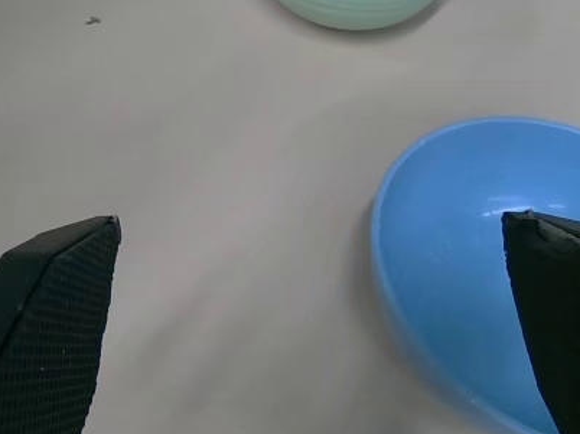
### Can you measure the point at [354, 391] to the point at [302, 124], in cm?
13.7 centimetres

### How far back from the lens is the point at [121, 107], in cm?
29.2 centimetres

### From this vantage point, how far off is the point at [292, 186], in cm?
27.1 centimetres

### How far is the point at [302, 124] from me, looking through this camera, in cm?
29.5 centimetres

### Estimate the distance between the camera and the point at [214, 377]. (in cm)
21.9 centimetres

